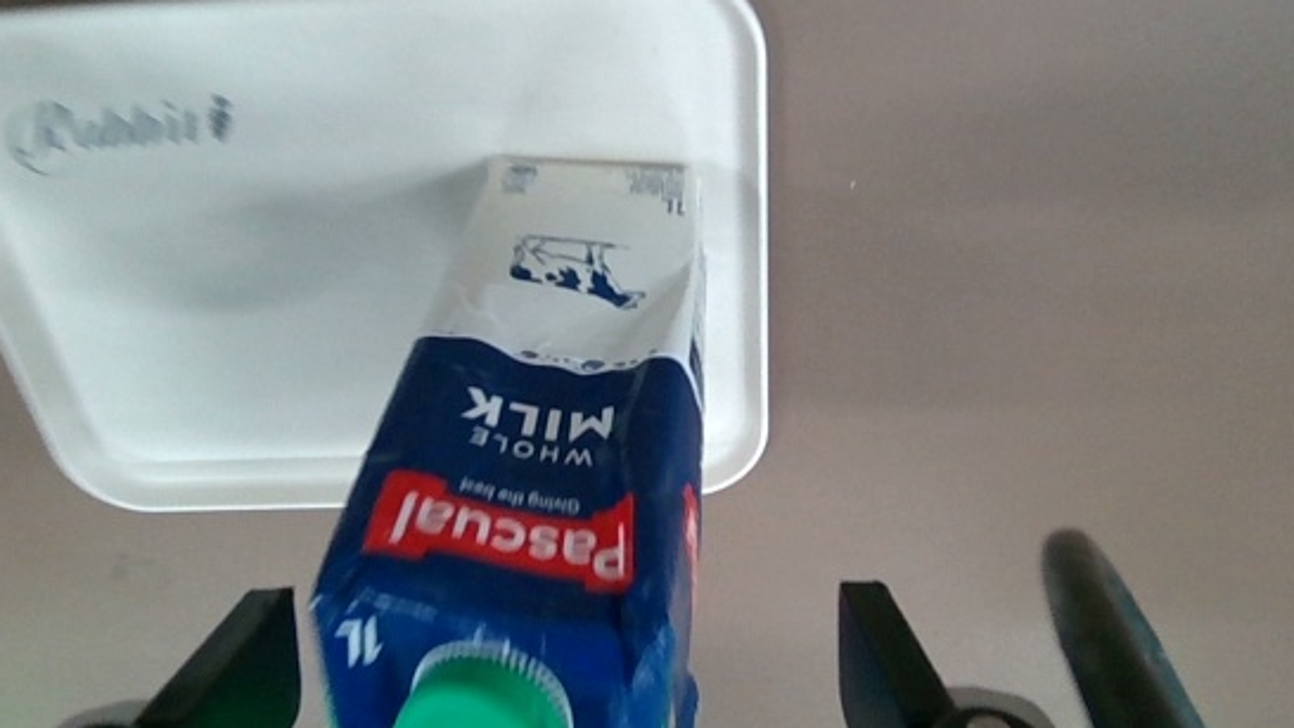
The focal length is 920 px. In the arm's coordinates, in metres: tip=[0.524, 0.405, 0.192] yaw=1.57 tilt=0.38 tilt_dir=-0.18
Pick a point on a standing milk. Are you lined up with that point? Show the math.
Standing milk: pixel (532, 522)
Going straight down, the gripper lands at: (571, 578)
Error right in the image ~ -0.009 m
Error up in the image ~ 0.000 m
Image right, in the arm's axes = (cos(yaw), sin(yaw)) = (cos(1.57), sin(1.57)) = (0.001, 1.000)
Image up, in the arm's axes = (-sin(yaw), cos(yaw)) = (-1.000, 0.001)
Move = error right * image right + error up * image up = -0.009 * (0.001, 1.000) + 0.000 * (-1.000, 0.001) = (0.000, -0.009) m
New position = tip + move = (0.524, 0.405) + (0.000, -0.009) = (0.524, 0.396) m
Distance to move = sqrt(0.000**2 + (-0.009)**2) = 0.009 m
Lined up (within 0.02 m)? 0.009 < 0.02, so yes
